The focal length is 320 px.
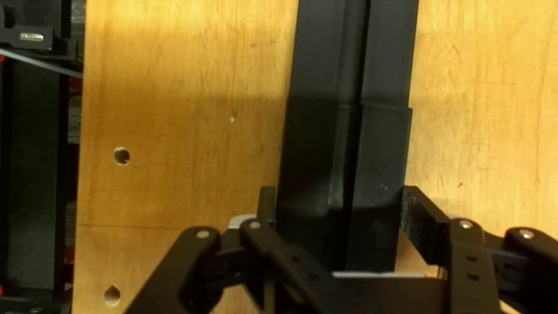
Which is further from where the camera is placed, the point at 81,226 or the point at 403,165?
the point at 81,226

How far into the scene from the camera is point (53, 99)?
0.300 m

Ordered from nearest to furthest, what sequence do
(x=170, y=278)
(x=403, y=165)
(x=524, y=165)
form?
(x=170, y=278) → (x=403, y=165) → (x=524, y=165)

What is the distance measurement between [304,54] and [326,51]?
1.1 cm

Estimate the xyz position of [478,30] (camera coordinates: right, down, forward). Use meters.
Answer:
(0.114, -0.073, 0.183)

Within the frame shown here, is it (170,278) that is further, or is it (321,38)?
(321,38)

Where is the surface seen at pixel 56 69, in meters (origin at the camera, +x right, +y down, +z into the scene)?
(-0.197, -0.079, 0.282)

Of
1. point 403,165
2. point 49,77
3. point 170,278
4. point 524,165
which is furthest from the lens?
point 49,77

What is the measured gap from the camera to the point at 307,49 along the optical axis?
164 mm

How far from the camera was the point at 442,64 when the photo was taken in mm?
184

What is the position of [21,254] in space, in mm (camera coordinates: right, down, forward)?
(-245, 90, 302)

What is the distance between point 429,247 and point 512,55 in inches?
5.08

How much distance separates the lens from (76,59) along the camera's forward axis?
283 millimetres

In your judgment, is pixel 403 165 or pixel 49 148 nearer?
pixel 403 165

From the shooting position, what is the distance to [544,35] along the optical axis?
7.18 inches

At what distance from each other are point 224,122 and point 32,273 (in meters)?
0.266

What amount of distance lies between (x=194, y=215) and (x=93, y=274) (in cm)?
6.9

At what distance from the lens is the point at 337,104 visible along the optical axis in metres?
0.161

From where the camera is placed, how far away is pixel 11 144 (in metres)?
0.302

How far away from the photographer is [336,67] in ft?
0.538

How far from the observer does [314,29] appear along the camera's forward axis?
16.5 cm

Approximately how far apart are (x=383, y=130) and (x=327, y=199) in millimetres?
45
